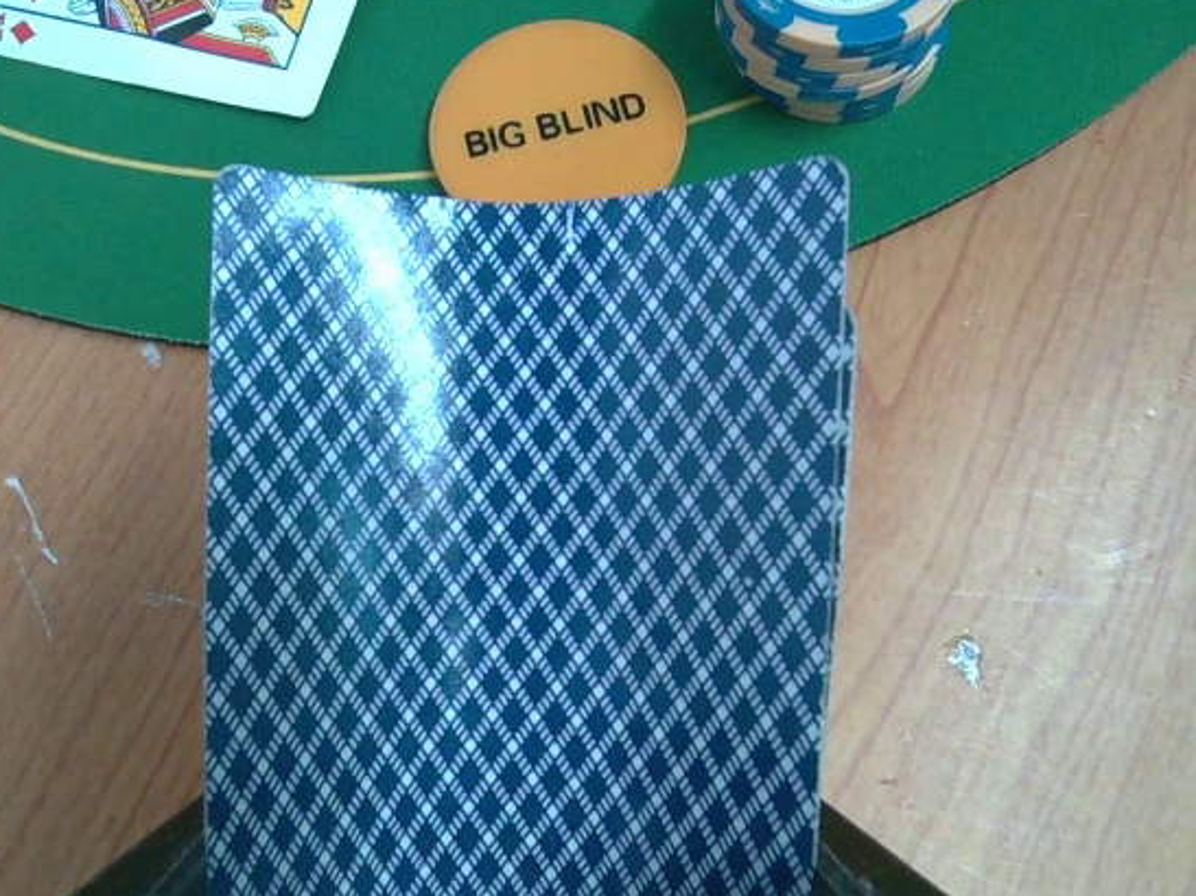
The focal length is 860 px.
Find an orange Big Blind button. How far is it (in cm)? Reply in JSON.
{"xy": [563, 110], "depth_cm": 16.2}
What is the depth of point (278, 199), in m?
0.075
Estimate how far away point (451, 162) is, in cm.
16.2
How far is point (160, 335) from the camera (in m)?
0.163
